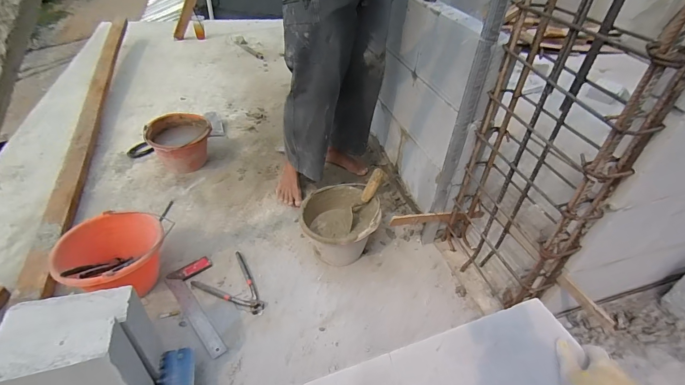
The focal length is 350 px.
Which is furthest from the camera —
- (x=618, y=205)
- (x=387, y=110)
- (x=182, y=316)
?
(x=387, y=110)

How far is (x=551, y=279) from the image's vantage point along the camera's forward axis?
2.681 ft

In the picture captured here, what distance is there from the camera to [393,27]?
1.19m

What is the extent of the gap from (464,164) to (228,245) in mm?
739

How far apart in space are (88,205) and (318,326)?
2.820 feet

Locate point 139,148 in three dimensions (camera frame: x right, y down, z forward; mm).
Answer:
(-807, -175, 1407)

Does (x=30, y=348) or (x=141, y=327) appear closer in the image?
(x=30, y=348)

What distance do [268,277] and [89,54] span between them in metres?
1.75

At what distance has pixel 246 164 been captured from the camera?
1.43m

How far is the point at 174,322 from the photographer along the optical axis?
35.25 inches

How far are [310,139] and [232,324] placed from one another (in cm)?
57.5

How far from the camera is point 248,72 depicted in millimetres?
2091

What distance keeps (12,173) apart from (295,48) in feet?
3.74

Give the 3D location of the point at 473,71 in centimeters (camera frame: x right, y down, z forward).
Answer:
(30.7, -28.2, 82.9)

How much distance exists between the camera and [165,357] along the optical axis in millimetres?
778

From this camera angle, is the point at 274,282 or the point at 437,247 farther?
the point at 437,247

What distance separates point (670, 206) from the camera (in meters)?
0.74

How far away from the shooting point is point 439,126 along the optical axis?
1.04m

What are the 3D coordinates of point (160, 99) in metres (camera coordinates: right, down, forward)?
(-0.893, -0.456, 1.740)

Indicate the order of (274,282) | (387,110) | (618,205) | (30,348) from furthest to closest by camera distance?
(387,110), (274,282), (618,205), (30,348)

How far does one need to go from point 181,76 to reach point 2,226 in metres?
1.14

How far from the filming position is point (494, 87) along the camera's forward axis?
2.729ft
